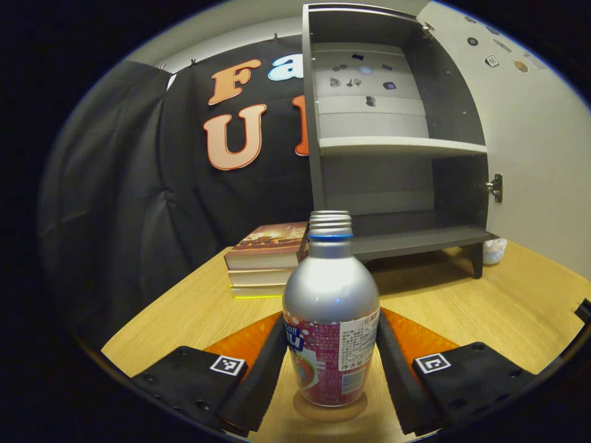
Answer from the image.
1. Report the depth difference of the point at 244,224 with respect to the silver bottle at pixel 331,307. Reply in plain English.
About 78.8cm further away.
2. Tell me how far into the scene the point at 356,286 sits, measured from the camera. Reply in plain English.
I'd say 9.9cm.
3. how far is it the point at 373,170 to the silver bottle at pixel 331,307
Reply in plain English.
About 53.7cm.
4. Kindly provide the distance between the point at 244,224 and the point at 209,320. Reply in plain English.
That's roughly 58.0cm.
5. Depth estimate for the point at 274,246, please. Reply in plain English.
Close to 44.8cm.
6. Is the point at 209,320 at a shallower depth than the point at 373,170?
Yes.
